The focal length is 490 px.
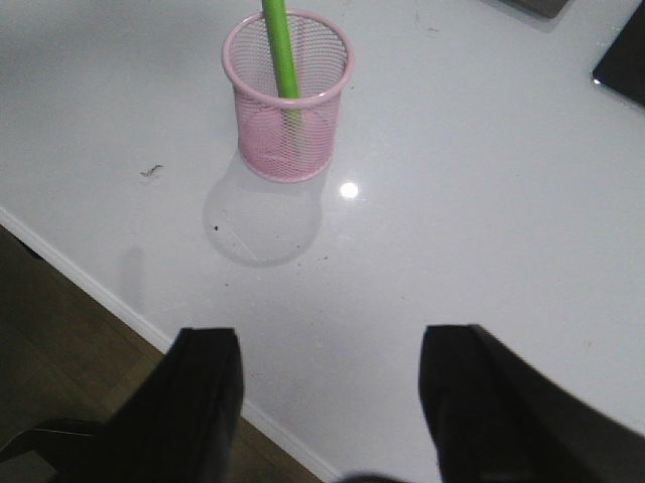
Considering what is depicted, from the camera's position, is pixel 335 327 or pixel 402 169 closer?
pixel 335 327

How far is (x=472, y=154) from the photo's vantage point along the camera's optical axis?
435 millimetres

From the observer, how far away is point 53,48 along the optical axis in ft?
1.495

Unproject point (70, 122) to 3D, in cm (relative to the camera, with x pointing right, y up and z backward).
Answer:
(-20.9, 9.0, -42.0)

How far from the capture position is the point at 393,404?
0.333 metres

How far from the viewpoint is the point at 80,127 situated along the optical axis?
16.46 inches

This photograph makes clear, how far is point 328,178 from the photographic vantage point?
412 mm

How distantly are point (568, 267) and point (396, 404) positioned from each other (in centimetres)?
17.7

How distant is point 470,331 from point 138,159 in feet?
1.178

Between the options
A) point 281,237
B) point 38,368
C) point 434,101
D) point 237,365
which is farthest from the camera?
point 38,368

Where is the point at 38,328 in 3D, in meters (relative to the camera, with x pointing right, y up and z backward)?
(-0.624, -0.220, -1.114)

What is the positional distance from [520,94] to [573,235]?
0.495ft

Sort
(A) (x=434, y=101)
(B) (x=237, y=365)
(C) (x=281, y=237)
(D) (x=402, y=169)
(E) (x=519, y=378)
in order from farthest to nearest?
(A) (x=434, y=101)
(D) (x=402, y=169)
(C) (x=281, y=237)
(B) (x=237, y=365)
(E) (x=519, y=378)

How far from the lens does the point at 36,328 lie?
1.114m

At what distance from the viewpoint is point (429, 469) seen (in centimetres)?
31.7

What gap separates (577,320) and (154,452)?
1.203 ft

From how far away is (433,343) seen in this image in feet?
0.348

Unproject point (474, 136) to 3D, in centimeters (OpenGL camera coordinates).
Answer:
(13.8, 8.4, -44.5)

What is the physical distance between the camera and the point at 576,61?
498 millimetres

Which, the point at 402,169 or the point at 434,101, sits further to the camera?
the point at 434,101

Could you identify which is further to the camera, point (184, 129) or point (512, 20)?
point (512, 20)

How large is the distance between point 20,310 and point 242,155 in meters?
0.975

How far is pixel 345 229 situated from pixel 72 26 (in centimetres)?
32.6
